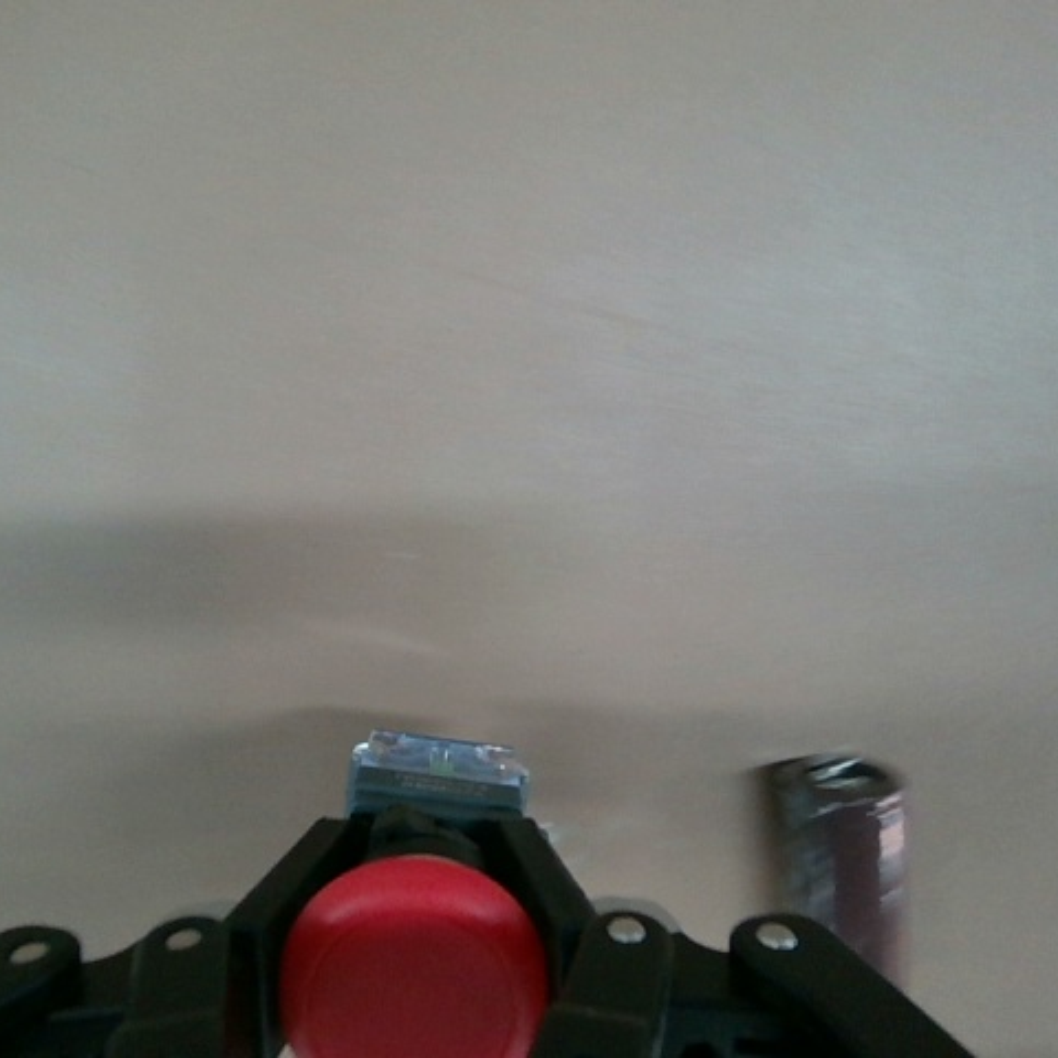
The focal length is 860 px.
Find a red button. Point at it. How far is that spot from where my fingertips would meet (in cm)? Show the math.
Where the fingertips would meet: at (427, 861), depth: about 16.4 cm
Red button: at (413, 959), depth: about 10.6 cm
Forward = object depth - fingertip depth = 10.6 - 16.4 = -5.8 cm
Right of the fingertips: about 0.2 cm
Down from the fingertips: about -1.0 cm
Distance = sqrt(forward^2 + right^2 + down^2) = sqrt((-5.8)^2 + 0.2^2 + (-1.0)^2) = 5.9 cm
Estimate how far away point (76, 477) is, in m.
0.238
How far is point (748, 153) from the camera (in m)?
0.230
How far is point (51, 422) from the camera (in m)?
0.236
